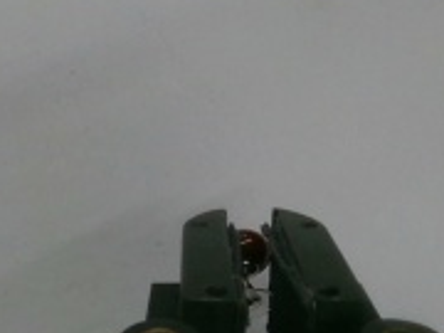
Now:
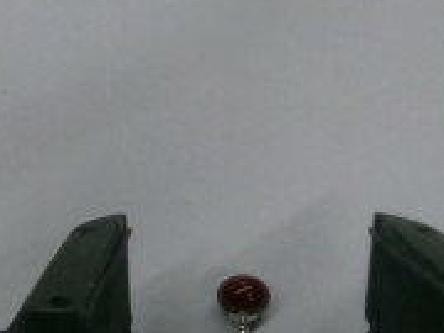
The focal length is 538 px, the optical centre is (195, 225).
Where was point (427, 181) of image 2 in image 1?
out of view
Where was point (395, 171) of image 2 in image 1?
[437, 178]
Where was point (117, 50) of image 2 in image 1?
[179, 43]
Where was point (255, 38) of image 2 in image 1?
[309, 44]
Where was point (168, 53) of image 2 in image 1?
[229, 50]
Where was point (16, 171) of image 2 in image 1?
[83, 150]
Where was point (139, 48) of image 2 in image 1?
[200, 43]
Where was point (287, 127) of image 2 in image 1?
[339, 129]
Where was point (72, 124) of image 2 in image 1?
[138, 109]
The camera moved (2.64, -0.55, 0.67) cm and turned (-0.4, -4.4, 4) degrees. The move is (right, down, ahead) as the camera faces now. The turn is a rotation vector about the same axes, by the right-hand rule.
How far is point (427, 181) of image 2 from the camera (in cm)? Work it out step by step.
Match in image 1: out of view, so can't triangulate
Depth by eye ≈ 13.5 cm
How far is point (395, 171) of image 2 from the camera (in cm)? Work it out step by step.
Match in image 1: (437, 178)
Lens distortion: small
With the camera's turn undone = (437, 178) rotated by (0.4, 4.4, -4) degrees = (485, 153)
Disparity in x = 485 - 395 = 90 px
Pixels from centre = 485 - 195 = 290 px
Depth = (focal length * move right - pixels from centre * move ahead) / disparity = (538 * 2.64 - 290 * 0.67) / 90 = (1420.32 - 194.3) / 90 = 1226.02 / 90 = 13.6 cm
